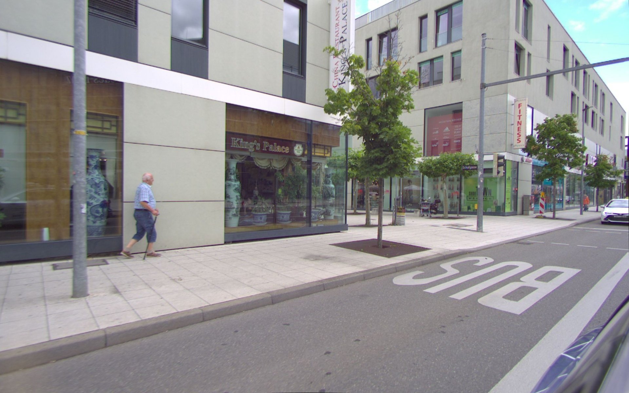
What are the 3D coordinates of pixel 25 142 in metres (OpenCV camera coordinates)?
(-5.46, -0.92, 6.22)

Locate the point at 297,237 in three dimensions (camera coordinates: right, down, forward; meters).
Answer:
(-0.38, 1.29, 9.82)

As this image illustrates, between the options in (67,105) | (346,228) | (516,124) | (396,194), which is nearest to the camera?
(67,105)

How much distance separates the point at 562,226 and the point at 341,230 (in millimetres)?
11444

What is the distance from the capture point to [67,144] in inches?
255

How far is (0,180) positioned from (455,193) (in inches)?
958

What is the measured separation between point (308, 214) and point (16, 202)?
22.6 ft

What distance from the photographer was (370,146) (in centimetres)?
912

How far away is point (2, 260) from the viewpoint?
573 cm

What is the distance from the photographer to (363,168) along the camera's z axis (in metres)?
8.30

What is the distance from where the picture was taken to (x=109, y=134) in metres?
7.20

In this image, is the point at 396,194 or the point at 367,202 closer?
the point at 396,194

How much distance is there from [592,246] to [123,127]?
42.6ft

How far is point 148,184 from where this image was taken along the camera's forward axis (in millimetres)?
6770

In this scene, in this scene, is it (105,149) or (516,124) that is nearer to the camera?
(105,149)

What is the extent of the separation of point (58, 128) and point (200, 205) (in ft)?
10.3

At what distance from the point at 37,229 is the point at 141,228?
1786 mm

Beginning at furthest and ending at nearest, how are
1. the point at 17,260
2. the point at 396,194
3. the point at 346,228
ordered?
the point at 396,194 → the point at 346,228 → the point at 17,260

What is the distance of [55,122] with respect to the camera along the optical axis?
6.34 meters

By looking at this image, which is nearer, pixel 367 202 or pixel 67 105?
pixel 67 105

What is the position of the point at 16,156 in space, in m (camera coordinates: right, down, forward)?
(-5.62, -0.66, 6.23)

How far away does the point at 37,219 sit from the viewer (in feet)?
20.4

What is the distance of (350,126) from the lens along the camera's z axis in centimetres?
774
